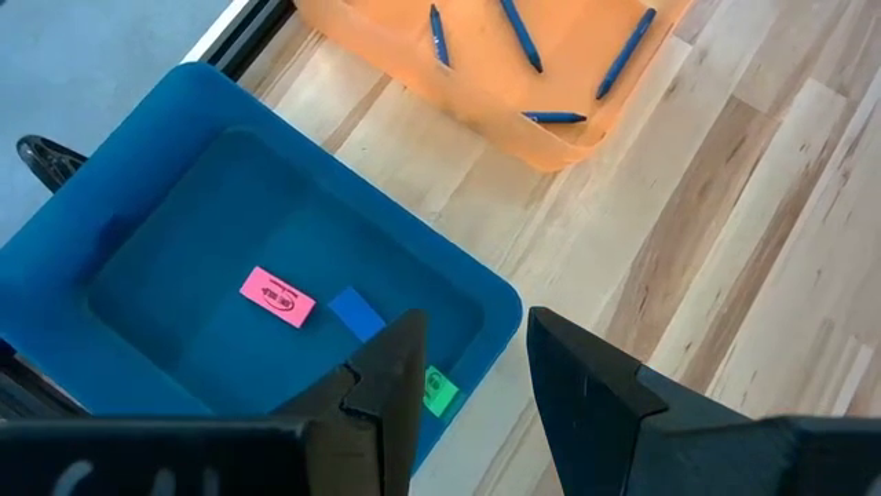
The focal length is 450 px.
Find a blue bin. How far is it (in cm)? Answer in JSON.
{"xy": [207, 197], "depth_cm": 31.8}
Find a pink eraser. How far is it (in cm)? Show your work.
Pixel: (264, 290)
Endpoints: (248, 278), (306, 314)
Apparent size = √((306 − 248)² + (314 − 278)²) = 68 px
Physical size ≈ 4.8 cm
Depth = focal length × physical size / apparent size = 450 × 4.8 / 68 = 31.8 cm
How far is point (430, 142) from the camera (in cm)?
33.1
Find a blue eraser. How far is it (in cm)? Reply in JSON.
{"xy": [350, 307], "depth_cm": 30.2}
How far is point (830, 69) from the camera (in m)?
0.352
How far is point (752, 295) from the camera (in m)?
0.319
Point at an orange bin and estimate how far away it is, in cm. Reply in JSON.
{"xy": [497, 66], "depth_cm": 34.3}
